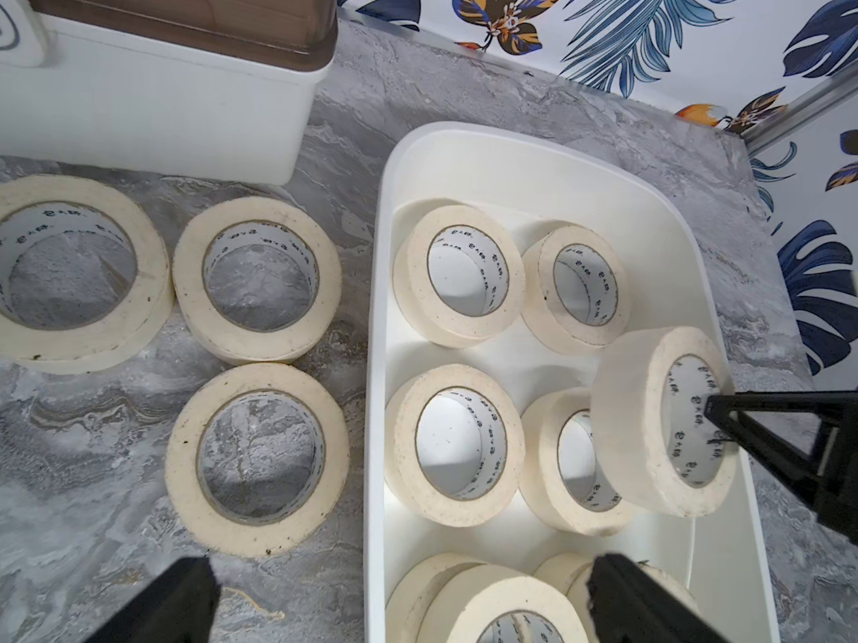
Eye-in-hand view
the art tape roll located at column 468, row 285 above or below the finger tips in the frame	above
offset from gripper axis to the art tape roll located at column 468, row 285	6.4 centimetres to the right; 4.7 centimetres down
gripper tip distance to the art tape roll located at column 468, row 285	33.3 centimetres
